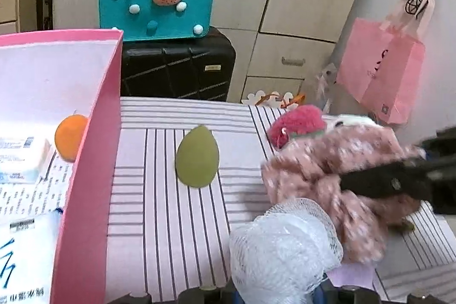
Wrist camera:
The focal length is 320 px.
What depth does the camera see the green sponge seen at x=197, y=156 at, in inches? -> 10 in
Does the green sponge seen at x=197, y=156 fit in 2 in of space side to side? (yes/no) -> yes
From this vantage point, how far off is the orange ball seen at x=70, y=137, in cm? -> 23 cm
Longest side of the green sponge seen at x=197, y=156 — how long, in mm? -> 54 mm
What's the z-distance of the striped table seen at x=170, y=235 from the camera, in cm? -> 24 cm
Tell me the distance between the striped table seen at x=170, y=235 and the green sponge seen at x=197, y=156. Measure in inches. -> 3 in
